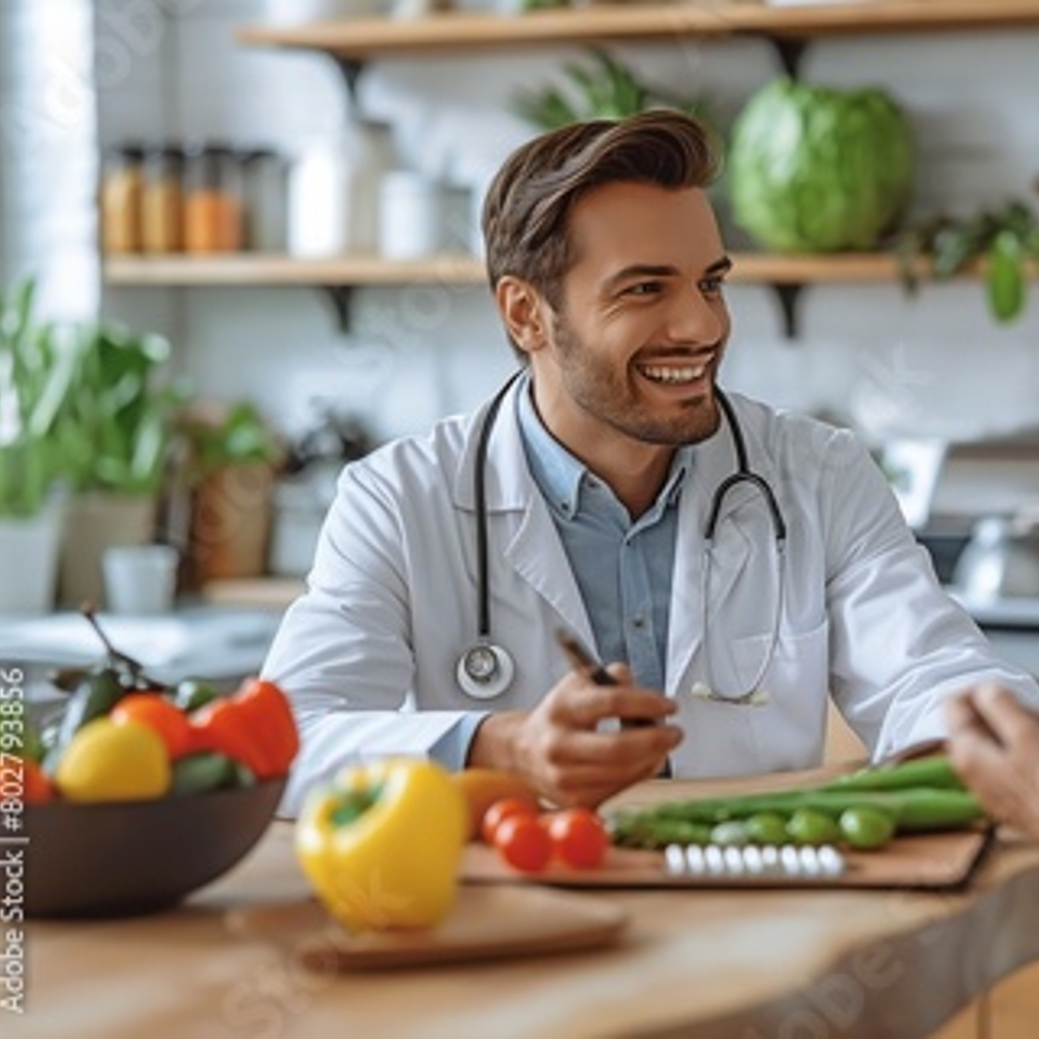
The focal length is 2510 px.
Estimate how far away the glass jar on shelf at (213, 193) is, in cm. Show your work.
Opposite edges: (212, 144), (212, 254)
True size ≈ 21.4 cm
Size in pixels = 254 - 144 = 110 px
Depth = focal length · true size / size in pixels = 2510 · 21.4 / 110 = 488.3 cm
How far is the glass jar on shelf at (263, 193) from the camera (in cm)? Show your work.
Opposite edges: (263, 148), (263, 252)
True size ≈ 20.6 cm
Size in pixels = 252 - 148 = 104 px
Depth = focal length · true size / size in pixels = 2510 · 20.6 / 104 = 497.2 cm
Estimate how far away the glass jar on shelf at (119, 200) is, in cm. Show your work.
Opposite edges: (123, 147), (120, 254)
True size ≈ 21.1 cm
Size in pixels = √((123 - 120)² + (254 - 147)²) = 107 px
Depth = focal length · true size / size in pixels = 2510 · 21.1 / 107 = 495.0 cm
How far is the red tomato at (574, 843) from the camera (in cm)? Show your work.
Opposite edges: (550, 838), (609, 838)
True size ≈ 4.7 cm
Size in pixels = 609 - 550 = 59 px
Depth = focal length · true size / size in pixels = 2510 · 4.7 / 59 = 199.9 cm
